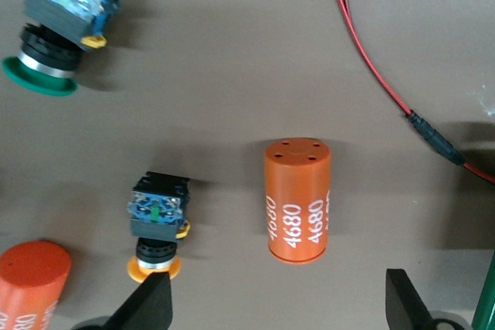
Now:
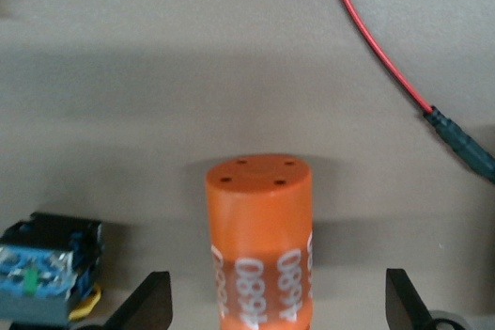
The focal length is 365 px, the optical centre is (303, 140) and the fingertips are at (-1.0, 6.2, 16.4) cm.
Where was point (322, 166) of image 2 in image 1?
[337, 147]
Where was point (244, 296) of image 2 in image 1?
[287, 226]
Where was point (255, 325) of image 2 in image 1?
[293, 244]
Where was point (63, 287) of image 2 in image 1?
[174, 218]
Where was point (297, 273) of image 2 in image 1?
[320, 214]
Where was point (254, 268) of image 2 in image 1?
[294, 209]
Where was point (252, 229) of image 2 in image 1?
[294, 187]
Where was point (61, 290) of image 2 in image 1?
[173, 220]
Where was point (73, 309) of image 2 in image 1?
[177, 233]
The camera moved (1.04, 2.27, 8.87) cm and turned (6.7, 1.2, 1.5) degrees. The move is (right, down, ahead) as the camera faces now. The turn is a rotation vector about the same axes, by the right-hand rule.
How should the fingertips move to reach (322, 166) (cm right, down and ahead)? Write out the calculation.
Match in image 1: (337, 147)
Lens distortion: small
Without the rotation = (337, 147) rotated by (-6.7, -1.2, -1.5) degrees = (330, 189)
Shift in y = 189 − 166 = 23 px
Pixels from centre = 189 − 140 = 49 px
Depth = (focal length × move down − pixels from centre × move ahead) / shift = (365 × 2.27 − 49 × 8.87) / 23 = (828.55 − 434.63) / 23 = 393.92 / 23 = 17.1 cm
Right of the camera = (x − centre x) × depth / focal length = (322 − 303) × 17.1 / 365 = 0.9 cm
Down from the camera = (y − centre y) × depth / focal length = (166 − 140) × 17.1 / 365 = 1.2 cm
From the fingertips = (right, down, depth) − fingertips = (0.9, 1.2, 17.1) − (-1.0, 6.2, 16.4) = (1.9, -5.0, 0.7) cm
Is that point where the fingertips would close? no
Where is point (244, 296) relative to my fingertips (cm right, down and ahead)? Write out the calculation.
Match in image 1: (287, 226)
Lens distortion: small
Without the rotation = (287, 226) rotated by (-6.7, -1.2, -1.5) degrees = (282, 273)
Shift in x = 282 − 244 = 38 px
Pixels from centre = 282 − 303 = -21 px
Depth = (focal length × move right − pixels from centre × move ahead) / shift = (365 × 1.04 − (-21) × 8.87) / 38 = (379.6 − (-186.27)) / 38 = 565.87 / 38 = 14.9 cm
Right of the camera = (x − centre x) × depth / focal length = (244 − 303) × 14.9 / 365 = -2.4 cm
Down from the camera = (y − centre y) × depth / focal length = (296 − 140) × 14.9 / 365 = 6.4 cm
From the fingertips = (right, down, depth) − fingertips = (-2.4, 6.4, 14.9) − (-1.0, 6.2, 16.4) = (-1.4, 0.2, -1.5) cm
Is that point where the fingertips would close? yes
